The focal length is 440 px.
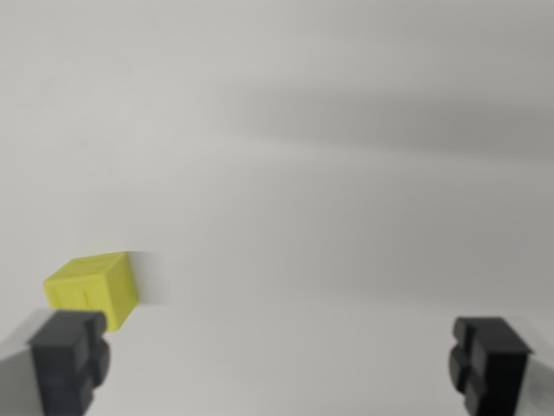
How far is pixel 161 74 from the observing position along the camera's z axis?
376mm

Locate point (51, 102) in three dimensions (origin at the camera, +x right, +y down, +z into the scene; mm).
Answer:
(-201, -92, 382)

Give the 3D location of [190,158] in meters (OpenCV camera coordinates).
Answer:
(-0.083, -0.046, 0.394)

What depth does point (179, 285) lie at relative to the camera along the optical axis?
1.395ft

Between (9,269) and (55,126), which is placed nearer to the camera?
(55,126)

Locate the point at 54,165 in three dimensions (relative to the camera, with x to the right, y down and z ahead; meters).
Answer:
(-0.205, -0.040, 0.396)

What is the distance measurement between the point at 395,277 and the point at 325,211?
0.10 meters

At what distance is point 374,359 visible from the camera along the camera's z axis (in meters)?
0.44

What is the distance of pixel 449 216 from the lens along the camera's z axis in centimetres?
40.4

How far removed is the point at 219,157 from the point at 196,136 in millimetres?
27

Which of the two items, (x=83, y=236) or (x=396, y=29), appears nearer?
(x=396, y=29)

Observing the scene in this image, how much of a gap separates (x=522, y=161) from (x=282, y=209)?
0.22m

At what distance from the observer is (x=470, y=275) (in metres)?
0.42

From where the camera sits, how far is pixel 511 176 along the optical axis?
39.5 centimetres

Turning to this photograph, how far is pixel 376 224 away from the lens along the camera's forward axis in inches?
16.03

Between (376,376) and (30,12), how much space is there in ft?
1.50

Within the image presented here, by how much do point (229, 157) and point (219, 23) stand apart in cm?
11.1

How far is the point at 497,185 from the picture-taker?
0.40 m

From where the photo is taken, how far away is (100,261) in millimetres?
400

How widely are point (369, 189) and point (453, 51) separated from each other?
13.4 centimetres
